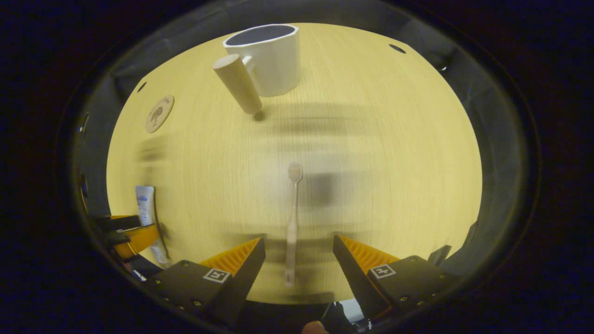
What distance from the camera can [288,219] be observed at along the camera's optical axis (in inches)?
5.59

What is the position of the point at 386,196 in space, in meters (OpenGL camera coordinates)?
(0.096, -0.018, -0.137)

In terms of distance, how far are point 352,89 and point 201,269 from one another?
244 millimetres

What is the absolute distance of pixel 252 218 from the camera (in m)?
0.143

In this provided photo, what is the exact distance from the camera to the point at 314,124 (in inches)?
5.73

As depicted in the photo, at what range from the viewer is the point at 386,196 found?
0.451 feet

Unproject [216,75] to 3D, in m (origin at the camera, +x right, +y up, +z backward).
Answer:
(-0.119, 0.183, -0.155)

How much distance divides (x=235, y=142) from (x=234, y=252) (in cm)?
12.1

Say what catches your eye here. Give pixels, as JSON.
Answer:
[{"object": "cup", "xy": [271, 58]}, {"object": "coaster", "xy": [159, 113]}]

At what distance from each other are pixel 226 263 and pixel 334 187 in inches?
4.66

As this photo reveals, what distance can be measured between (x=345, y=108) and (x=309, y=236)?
158 millimetres

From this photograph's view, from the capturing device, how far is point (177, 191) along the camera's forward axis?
0.146m

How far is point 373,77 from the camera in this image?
0.479 ft

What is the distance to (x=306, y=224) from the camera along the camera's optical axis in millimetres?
141

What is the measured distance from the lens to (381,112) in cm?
14.3
